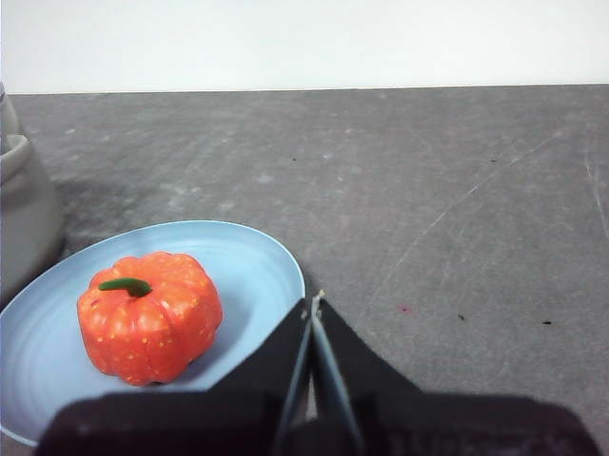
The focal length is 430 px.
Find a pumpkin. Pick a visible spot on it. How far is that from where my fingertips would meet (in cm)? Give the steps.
Where the fingertips would meet: at (311, 309), depth ~ 13.4 cm
Pumpkin: at (148, 309), depth ~ 23.4 cm
Forward = object depth - fingertip depth = 23.4 - 13.4 = 10.0 cm
Right of the fingertips ~ -8.9 cm
Down from the fingertips ~ 1.9 cm
Distance = sqrt(forward**2 + right**2 + down**2) = sqrt(10.0**2 + (-8.9)**2 + 1.9**2) = 13.5 cm
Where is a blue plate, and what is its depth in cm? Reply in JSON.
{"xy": [48, 370], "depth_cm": 27.0}
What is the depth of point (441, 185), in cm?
43.3
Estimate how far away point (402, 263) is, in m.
0.337
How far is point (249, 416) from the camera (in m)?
0.054
